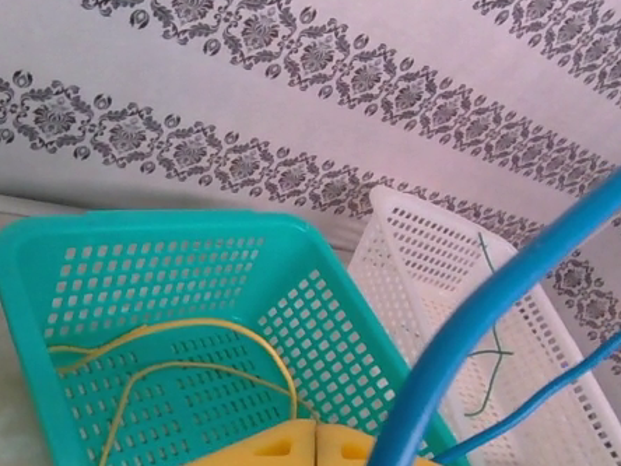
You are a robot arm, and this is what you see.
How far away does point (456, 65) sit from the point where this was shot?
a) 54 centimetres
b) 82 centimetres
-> a
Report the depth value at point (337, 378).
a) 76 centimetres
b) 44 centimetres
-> b
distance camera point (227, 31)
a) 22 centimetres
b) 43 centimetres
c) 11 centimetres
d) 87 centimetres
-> b
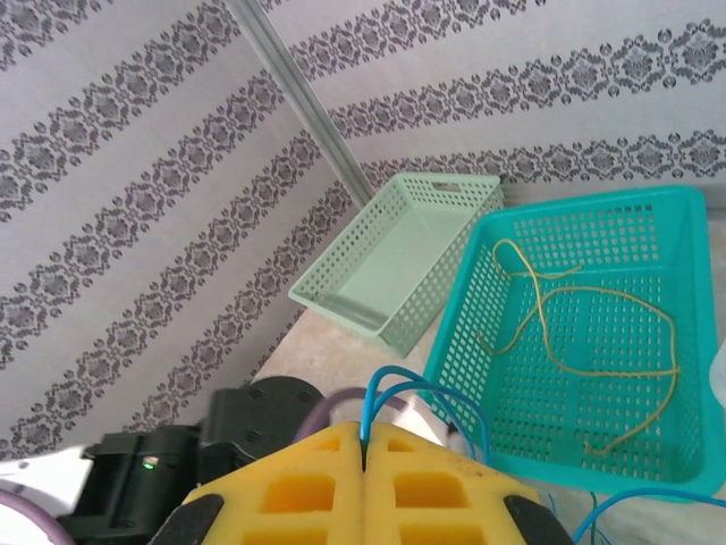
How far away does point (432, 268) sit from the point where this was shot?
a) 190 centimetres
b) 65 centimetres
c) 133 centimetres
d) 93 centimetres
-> b
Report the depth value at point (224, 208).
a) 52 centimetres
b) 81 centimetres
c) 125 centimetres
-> b
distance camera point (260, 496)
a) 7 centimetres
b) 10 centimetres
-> a
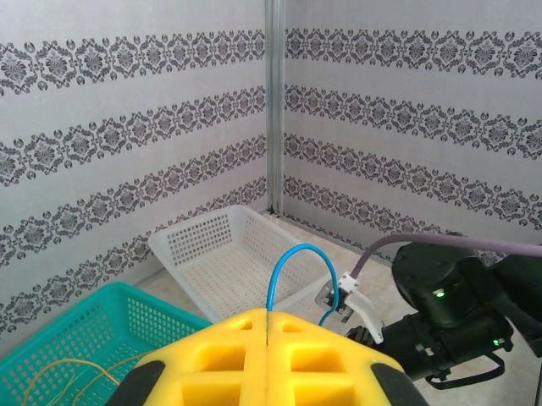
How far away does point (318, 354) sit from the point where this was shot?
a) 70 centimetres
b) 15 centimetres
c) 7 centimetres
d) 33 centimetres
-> c
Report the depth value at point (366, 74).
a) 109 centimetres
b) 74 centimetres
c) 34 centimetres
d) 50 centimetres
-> b
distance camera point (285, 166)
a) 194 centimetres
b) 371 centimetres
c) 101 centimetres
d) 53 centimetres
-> c
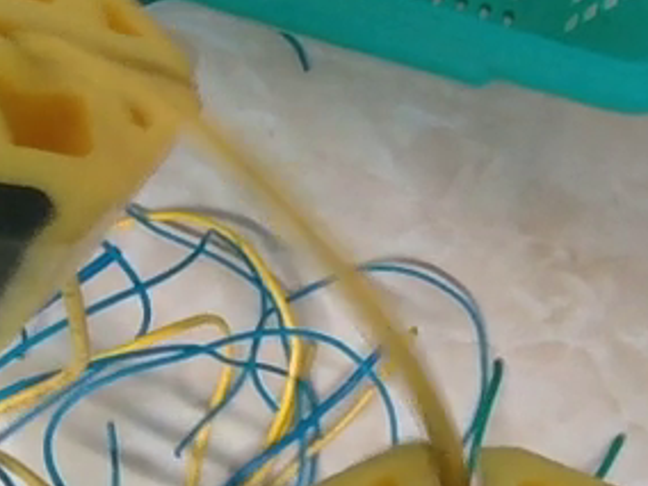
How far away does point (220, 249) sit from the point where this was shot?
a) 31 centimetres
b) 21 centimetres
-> a
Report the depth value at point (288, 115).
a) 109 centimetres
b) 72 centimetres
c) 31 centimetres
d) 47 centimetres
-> c
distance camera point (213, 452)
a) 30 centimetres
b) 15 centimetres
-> a
